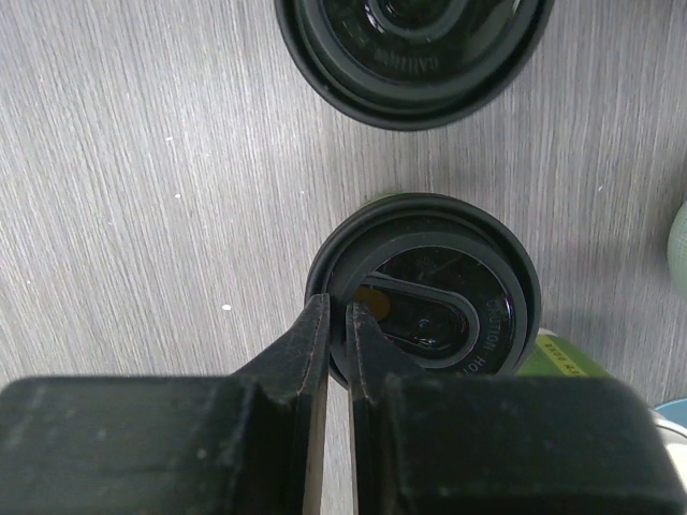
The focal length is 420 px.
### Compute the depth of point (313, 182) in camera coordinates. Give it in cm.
It's about 26.0 cm away.

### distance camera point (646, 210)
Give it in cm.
Roughly 26.4 cm from the viewpoint.

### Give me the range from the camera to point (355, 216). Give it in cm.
Point (355, 216) sits about 15.0 cm away.

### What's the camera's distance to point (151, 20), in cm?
It's 23.1 cm away.

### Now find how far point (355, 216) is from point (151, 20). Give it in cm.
My estimate is 18.1 cm.

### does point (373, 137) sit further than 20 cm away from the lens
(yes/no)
yes

